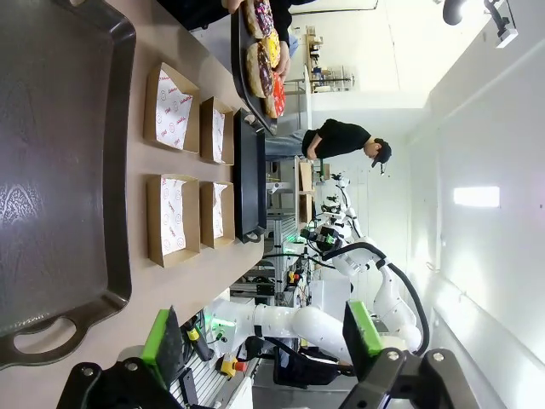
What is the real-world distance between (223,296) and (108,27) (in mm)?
979

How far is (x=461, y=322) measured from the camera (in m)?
3.37

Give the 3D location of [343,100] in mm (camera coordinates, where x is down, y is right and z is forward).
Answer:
(-1717, 1146, 4650)

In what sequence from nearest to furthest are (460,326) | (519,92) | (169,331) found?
(169,331) → (519,92) → (460,326)

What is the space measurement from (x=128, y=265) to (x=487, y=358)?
3859 millimetres

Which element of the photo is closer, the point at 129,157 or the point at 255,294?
the point at 129,157

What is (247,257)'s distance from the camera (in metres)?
0.96

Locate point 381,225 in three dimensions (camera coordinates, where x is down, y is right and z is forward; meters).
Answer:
(0.297, 1.918, 5.151)

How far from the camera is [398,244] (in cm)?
512.6

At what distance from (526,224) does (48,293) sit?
3.33 metres

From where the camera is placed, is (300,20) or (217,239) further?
(300,20)

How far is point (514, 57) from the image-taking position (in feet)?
6.80

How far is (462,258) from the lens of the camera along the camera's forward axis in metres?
3.49

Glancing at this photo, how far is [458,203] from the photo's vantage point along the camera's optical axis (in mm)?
3622

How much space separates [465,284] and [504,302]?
890 millimetres

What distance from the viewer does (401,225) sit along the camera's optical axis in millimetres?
5091

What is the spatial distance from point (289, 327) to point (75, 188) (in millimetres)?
846

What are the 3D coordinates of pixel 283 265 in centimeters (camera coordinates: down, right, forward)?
(48.1, 9.5, 257.6)

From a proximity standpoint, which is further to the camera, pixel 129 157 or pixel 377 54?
pixel 377 54

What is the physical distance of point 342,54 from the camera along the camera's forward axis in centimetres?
466.2

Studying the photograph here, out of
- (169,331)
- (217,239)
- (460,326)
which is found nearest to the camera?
(169,331)

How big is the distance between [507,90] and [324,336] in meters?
3.11

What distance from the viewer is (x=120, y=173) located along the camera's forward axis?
353mm
